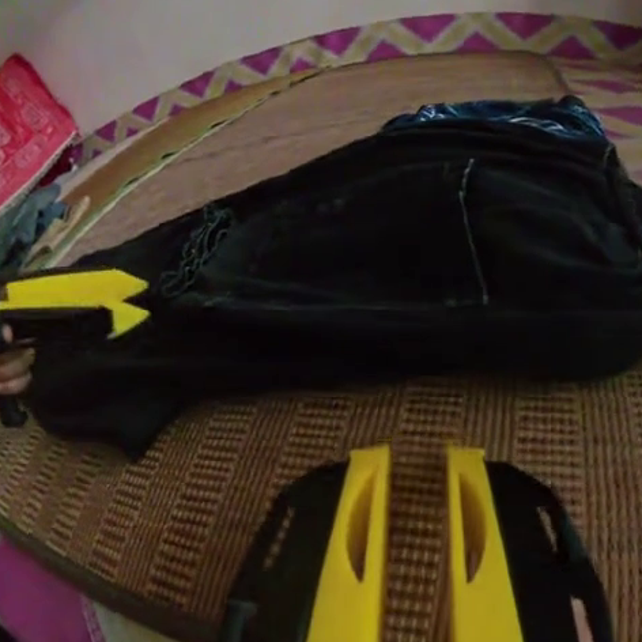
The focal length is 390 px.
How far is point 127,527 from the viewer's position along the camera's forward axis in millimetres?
273

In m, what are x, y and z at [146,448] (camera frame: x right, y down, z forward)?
(-0.160, 0.100, 0.327)

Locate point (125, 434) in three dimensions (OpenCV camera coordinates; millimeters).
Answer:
(-183, 89, 335)

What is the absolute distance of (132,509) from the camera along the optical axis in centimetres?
28.5

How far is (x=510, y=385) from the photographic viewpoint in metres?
0.247

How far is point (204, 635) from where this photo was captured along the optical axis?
0.614ft

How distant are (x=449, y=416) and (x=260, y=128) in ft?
3.575

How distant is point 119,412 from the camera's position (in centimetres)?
34.8

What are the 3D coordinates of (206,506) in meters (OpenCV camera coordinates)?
(-0.089, 0.126, 0.259)

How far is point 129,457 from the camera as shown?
0.328 meters

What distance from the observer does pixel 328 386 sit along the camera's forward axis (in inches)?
11.86

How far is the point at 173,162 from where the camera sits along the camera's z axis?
116.2 centimetres

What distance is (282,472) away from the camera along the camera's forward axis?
25.6cm
